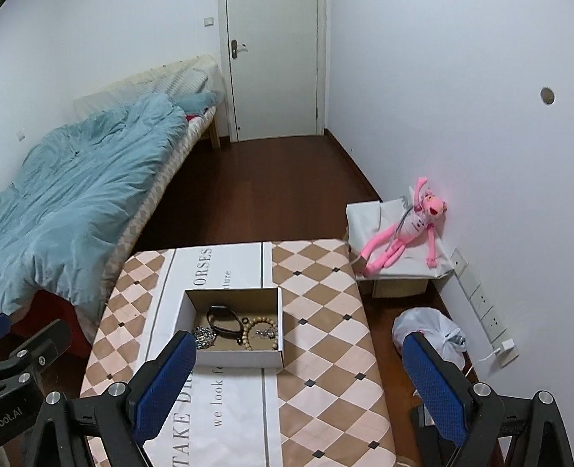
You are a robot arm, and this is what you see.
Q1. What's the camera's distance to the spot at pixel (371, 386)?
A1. Roughly 349 mm.

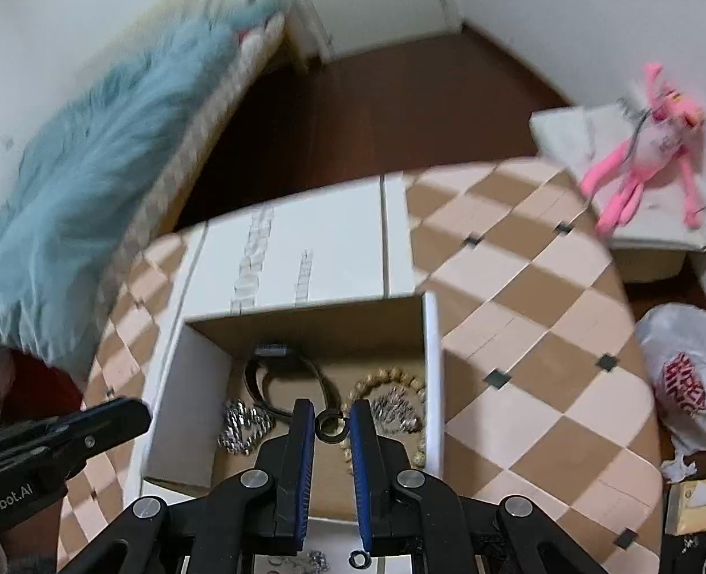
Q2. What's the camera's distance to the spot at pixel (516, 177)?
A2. Roughly 307 mm.

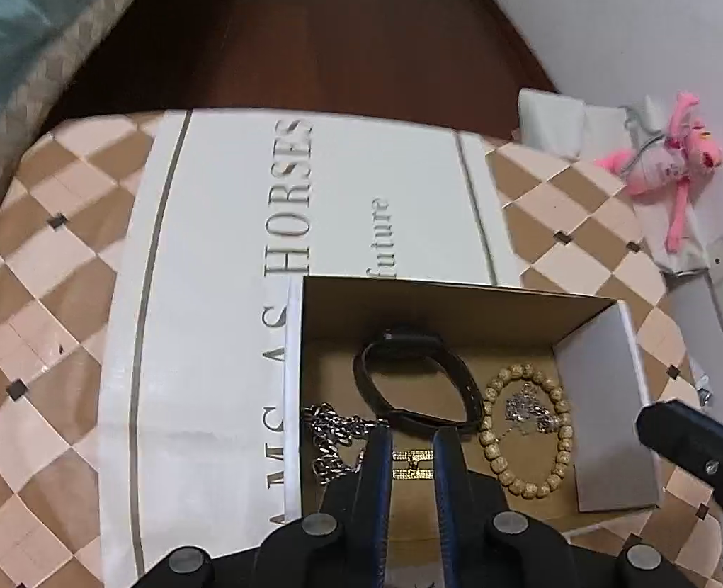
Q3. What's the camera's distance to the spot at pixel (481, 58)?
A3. Roughly 1281 mm.

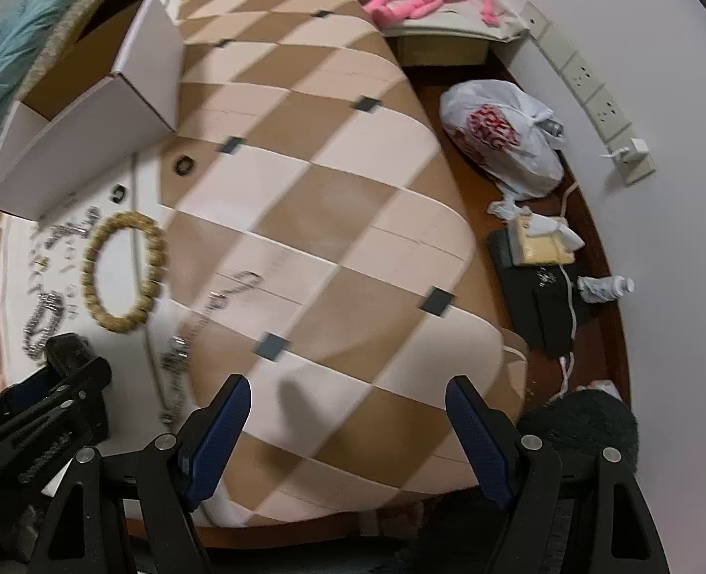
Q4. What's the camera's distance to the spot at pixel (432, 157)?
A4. Roughly 154 mm.

